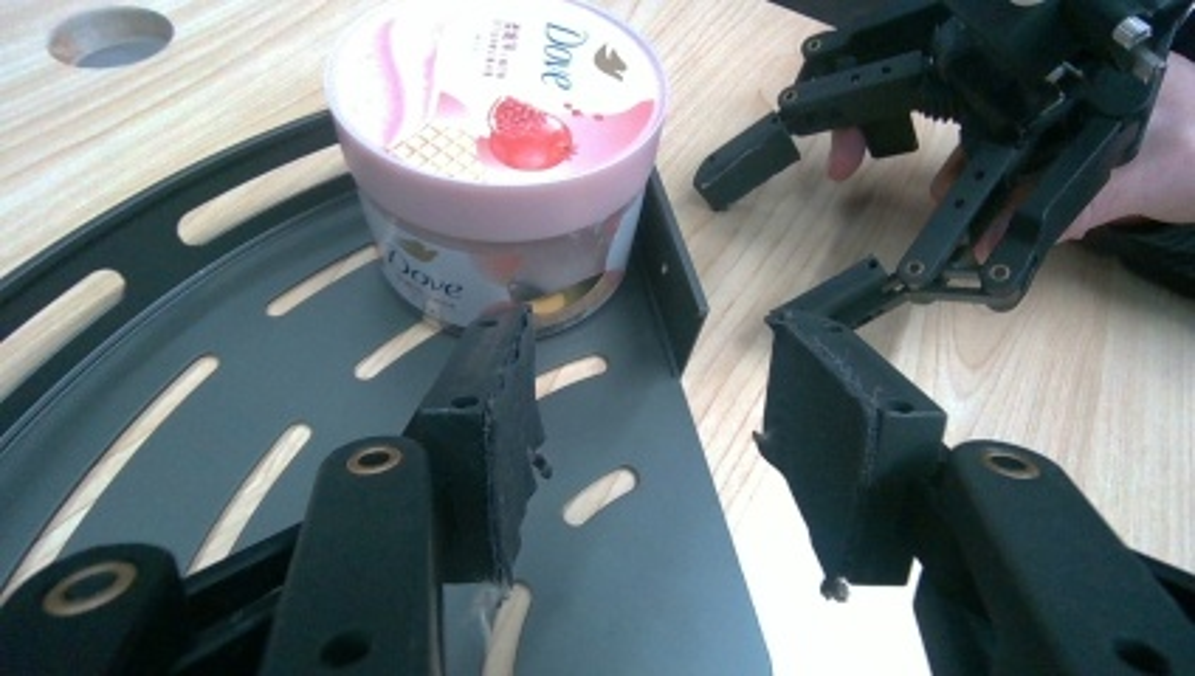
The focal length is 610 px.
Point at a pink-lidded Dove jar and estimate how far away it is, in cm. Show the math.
Position in the image: (494, 97)
Edges: (350, 167), (652, 167)
Size in pixels = 652 - 350 = 302 px
Actual size: about 8.1 cm
Distance = focal length * actual size / size in pixels = 610 * 8.1 / 302 = 16.4 cm
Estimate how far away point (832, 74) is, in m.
0.226
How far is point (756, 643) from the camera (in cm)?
16.3
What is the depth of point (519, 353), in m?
0.098
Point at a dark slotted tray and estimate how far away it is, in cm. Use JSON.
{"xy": [641, 606], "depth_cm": 16.6}
